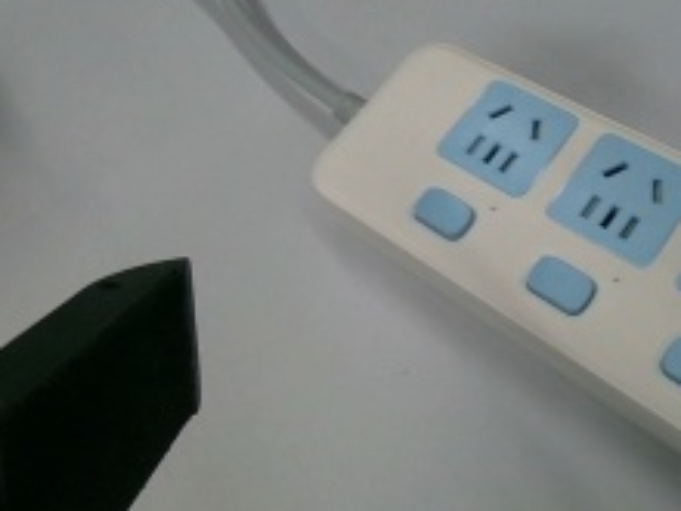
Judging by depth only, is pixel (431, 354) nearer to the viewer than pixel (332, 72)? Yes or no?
yes

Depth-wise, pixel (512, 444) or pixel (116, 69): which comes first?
pixel (512, 444)

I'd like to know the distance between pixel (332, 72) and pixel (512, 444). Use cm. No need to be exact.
17 cm

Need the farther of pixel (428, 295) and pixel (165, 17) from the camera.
pixel (165, 17)

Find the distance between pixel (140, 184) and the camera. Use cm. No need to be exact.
29 cm

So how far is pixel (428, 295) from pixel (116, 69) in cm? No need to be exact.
19 cm

